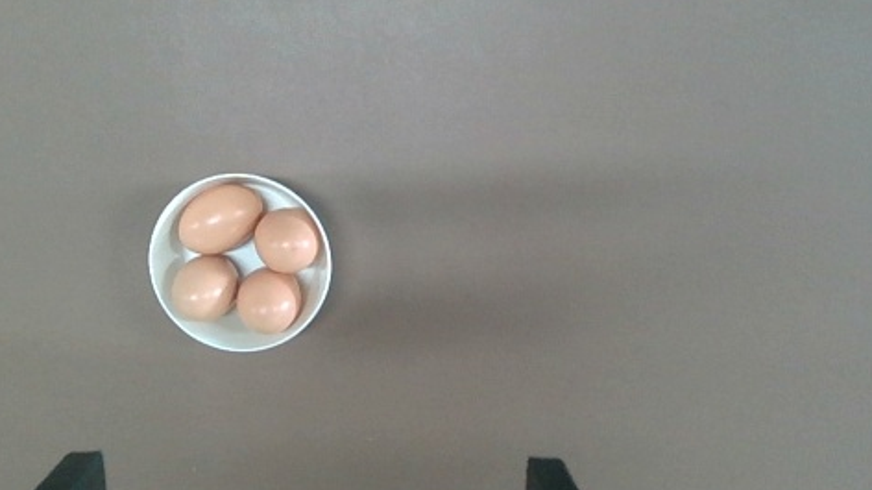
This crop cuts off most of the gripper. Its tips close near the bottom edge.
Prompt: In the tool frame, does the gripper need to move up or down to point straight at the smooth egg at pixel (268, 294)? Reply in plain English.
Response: Go down.

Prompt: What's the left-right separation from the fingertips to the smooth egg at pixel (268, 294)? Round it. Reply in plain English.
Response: 0.05 m left, more or less.

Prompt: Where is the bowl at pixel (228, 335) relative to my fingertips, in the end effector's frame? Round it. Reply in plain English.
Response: Move the gripper 0.08 m left, 0.06 m down and 0.31 m forward.

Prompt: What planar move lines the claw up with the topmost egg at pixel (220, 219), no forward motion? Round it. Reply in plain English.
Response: Shift 0.08 m left and 0.02 m up.

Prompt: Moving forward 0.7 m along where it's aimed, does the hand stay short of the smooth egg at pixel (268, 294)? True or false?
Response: false

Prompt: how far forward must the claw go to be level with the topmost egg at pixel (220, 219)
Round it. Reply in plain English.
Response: Something like 0.31 m.

